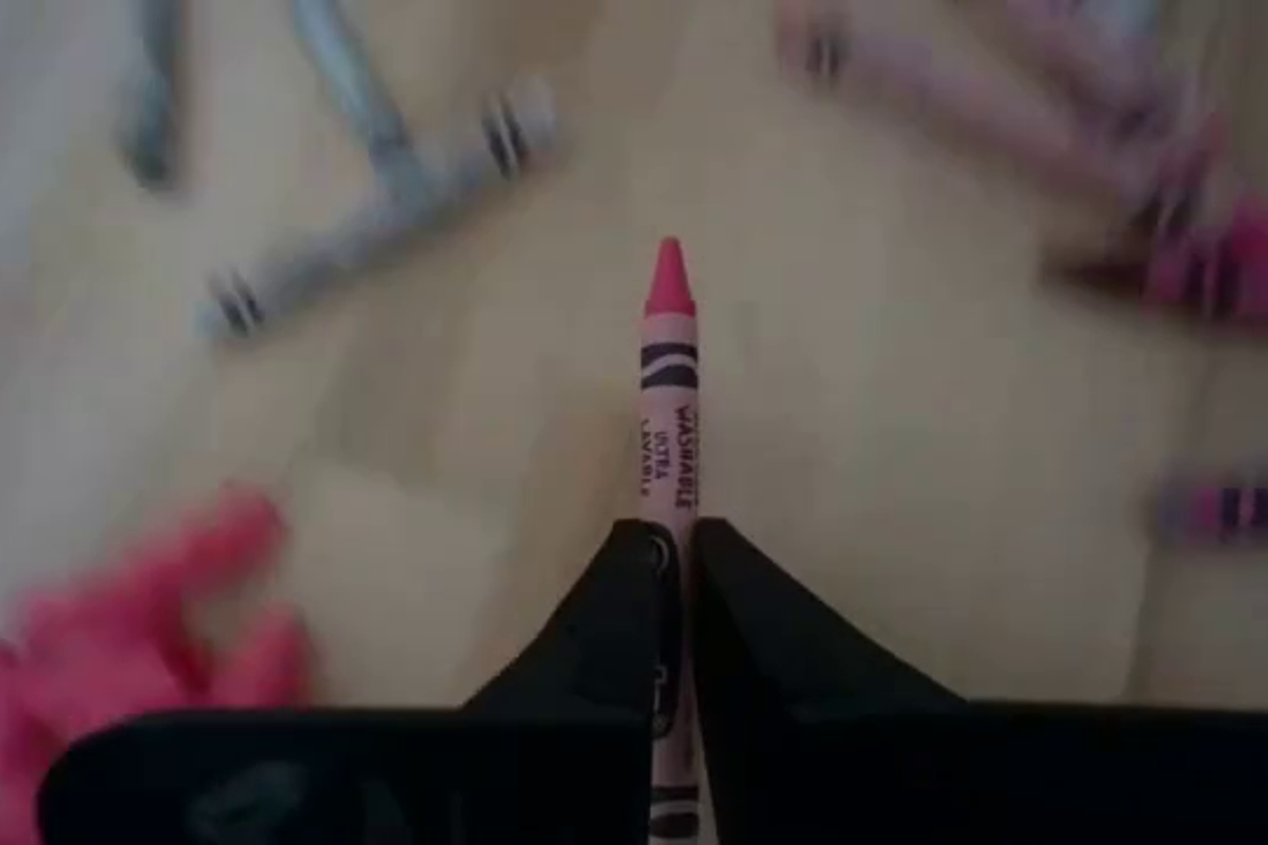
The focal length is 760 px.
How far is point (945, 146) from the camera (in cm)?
13.1
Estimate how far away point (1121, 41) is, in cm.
12.5
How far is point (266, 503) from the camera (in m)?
0.136
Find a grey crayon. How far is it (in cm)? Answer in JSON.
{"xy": [482, 163], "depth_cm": 14.3}
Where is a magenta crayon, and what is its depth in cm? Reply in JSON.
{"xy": [670, 327], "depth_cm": 10.6}
